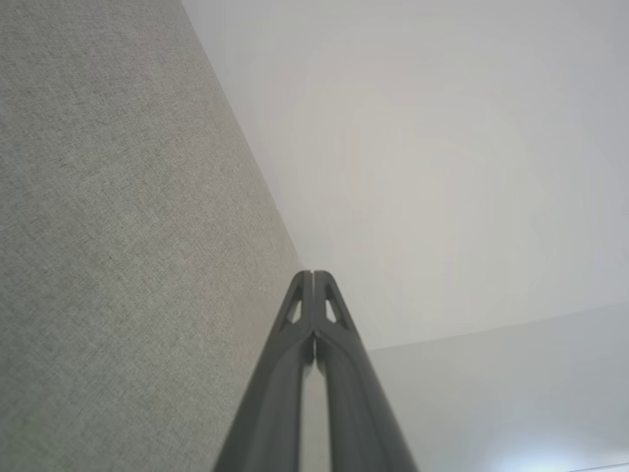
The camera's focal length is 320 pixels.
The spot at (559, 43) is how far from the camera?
approx. 42.0 centimeters
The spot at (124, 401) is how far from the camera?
approx. 16.2 centimeters
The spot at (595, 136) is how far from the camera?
approx. 48.3 centimeters
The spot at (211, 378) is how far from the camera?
approx. 21.9 centimeters
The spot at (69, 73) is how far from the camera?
approx. 17.8 centimeters
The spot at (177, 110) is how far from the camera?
approx. 26.5 centimeters
